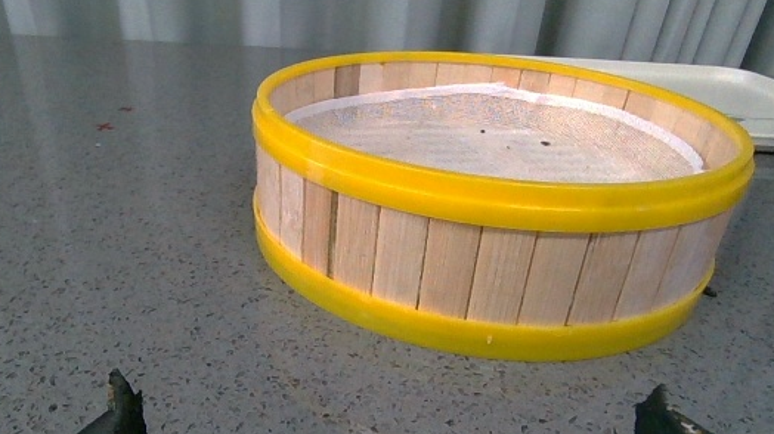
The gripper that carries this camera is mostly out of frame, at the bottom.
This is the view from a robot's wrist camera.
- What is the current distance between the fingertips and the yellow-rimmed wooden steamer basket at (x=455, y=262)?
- about 107 millimetres
